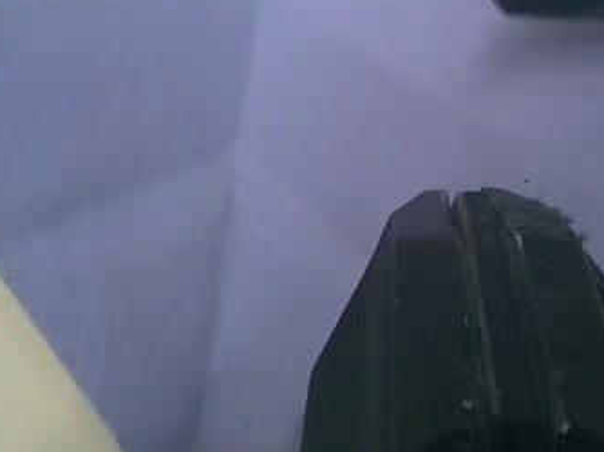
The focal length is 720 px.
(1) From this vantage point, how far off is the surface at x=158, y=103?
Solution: ~10.7 centimeters.
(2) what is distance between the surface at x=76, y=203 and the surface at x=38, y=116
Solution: ~1.5 centimeters.
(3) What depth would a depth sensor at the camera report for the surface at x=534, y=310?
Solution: ~6.2 centimeters.
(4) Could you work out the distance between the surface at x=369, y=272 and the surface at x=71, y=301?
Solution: ~4.0 centimeters.
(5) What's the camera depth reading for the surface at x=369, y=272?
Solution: ~7.2 centimeters.
